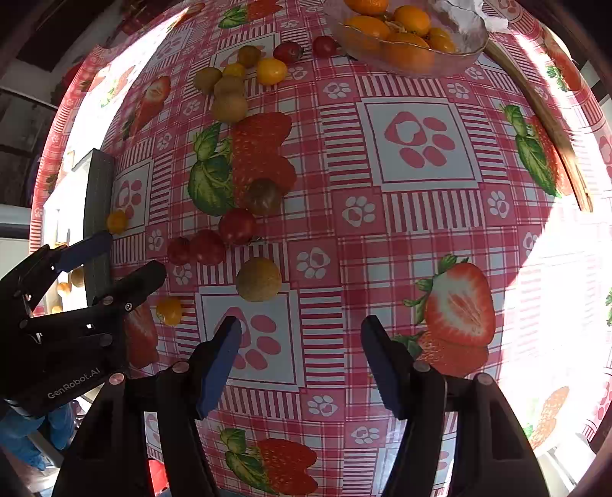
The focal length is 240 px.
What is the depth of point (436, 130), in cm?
11.9
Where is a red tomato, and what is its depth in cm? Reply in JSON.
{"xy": [236, 225], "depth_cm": 12.9}
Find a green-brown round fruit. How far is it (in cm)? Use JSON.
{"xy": [230, 108], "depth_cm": 13.2}
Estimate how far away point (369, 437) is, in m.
0.124
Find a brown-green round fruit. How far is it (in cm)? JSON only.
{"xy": [258, 280], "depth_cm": 12.3}
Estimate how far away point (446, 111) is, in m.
0.116
